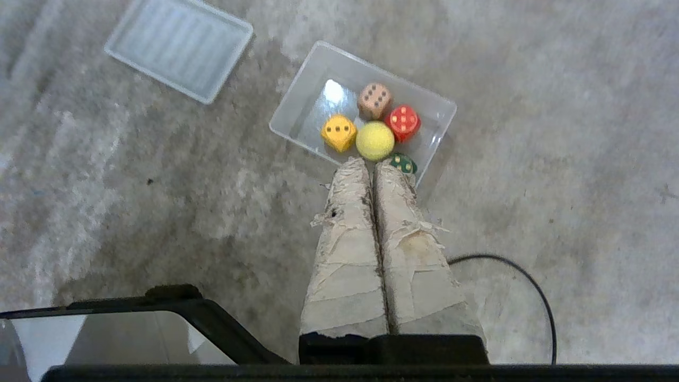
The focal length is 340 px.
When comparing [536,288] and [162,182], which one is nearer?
[536,288]

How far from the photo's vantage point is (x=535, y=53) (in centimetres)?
62.1

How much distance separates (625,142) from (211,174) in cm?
74.4

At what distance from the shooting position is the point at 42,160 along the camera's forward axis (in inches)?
26.78

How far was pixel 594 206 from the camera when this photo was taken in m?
0.580

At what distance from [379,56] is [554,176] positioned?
382 mm

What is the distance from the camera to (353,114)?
633 millimetres

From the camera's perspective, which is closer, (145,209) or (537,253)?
(537,253)

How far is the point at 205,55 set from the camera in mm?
676

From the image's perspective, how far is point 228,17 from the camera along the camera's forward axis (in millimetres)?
676

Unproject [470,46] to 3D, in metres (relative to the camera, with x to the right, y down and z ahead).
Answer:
(0.243, -0.273, 0.632)

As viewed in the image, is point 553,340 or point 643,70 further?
point 643,70

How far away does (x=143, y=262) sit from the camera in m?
0.632

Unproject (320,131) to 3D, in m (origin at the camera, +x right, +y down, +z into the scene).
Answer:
(-0.037, -0.114, 0.634)

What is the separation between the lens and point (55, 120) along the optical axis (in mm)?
690

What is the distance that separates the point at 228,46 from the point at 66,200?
440 millimetres

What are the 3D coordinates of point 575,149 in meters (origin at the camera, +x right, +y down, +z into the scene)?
(0.412, -0.076, 0.593)

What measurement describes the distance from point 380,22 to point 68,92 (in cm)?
65.1

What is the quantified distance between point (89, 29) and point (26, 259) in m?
0.484

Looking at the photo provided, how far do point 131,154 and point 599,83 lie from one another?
88.5 centimetres

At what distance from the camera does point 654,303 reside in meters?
0.557
